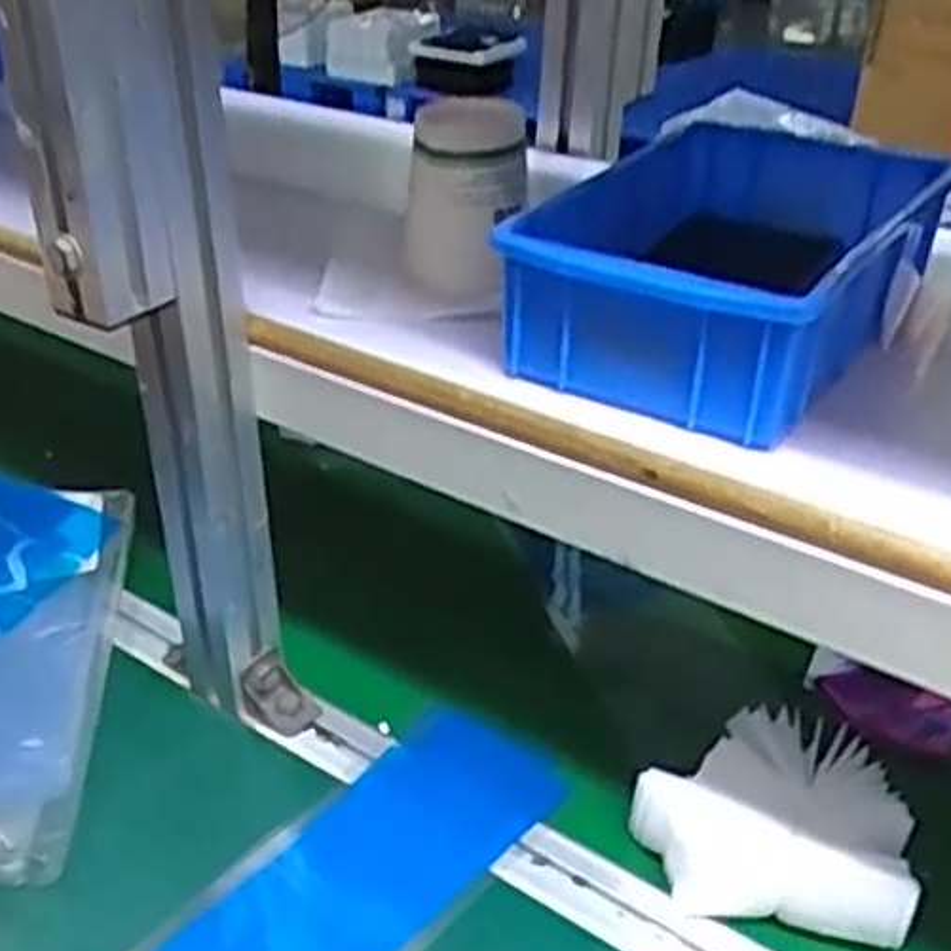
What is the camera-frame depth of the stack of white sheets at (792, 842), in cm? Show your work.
Edge pixels: (628, 827), (914, 827)
Real span across the line of sight ≈ 13.7 cm
Apparent span = 914 - 628 = 286 px
Focal length ≈ 1190 px
Distance from the camera = focal length × real span / apparent span = 1190 × 13.7 / 286 = 57.0 cm
